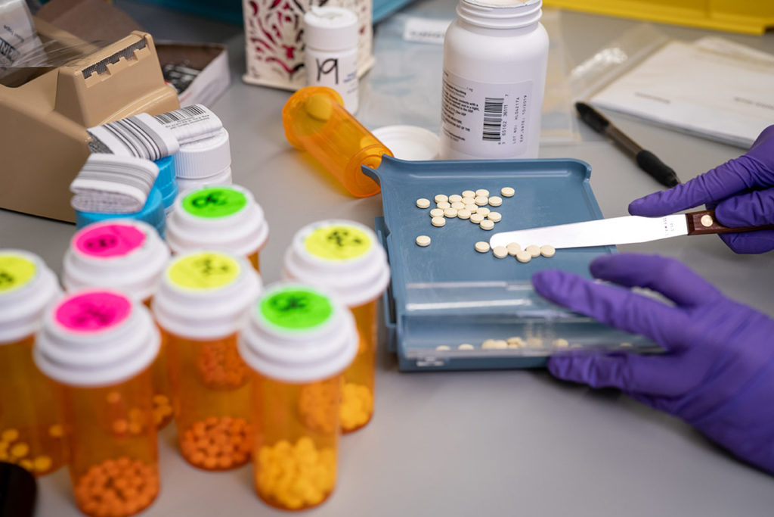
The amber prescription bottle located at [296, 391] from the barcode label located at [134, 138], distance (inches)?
6.7 inches
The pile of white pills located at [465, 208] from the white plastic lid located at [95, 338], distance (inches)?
9.8 inches
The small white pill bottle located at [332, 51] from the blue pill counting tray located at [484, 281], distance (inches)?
8.9 inches
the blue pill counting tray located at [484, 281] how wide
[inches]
5.4 inches
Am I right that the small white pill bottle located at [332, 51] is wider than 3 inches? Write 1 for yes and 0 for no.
0
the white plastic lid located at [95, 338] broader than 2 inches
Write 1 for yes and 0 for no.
0
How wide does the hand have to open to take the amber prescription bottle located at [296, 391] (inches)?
1.4 inches
